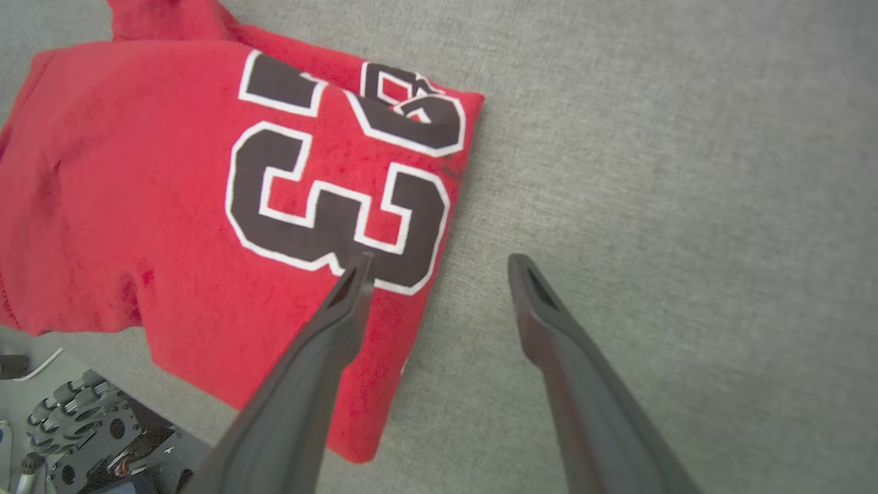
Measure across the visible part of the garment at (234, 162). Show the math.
True size: about 15.6 cm
Endpoints: (161, 367), (280, 36)
Size in pixels = sqrt((280 - 161)^2 + (367 - 36)^2) = 352 px
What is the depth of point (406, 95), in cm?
14.5
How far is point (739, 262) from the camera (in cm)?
12.5
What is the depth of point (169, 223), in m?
0.13
